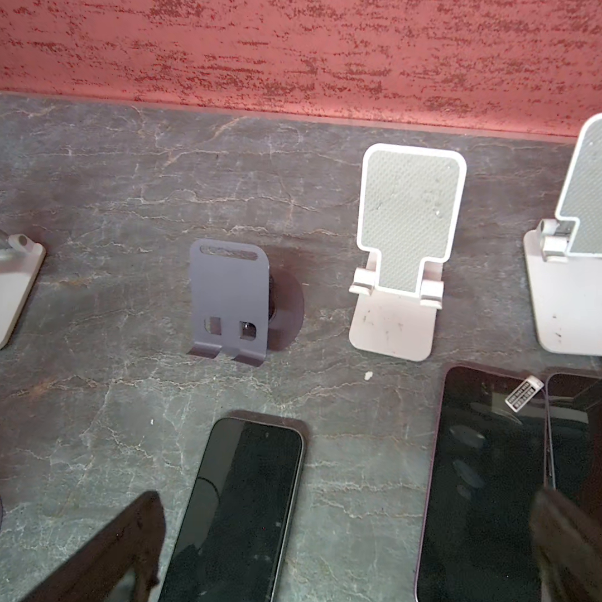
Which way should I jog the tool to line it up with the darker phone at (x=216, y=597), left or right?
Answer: Left.
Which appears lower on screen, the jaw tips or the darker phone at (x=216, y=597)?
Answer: The darker phone at (x=216, y=597).
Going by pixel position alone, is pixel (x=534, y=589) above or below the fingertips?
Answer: Below.
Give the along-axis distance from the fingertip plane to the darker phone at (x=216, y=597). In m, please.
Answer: 0.066 m.
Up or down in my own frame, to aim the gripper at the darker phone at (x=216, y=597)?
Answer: Down.
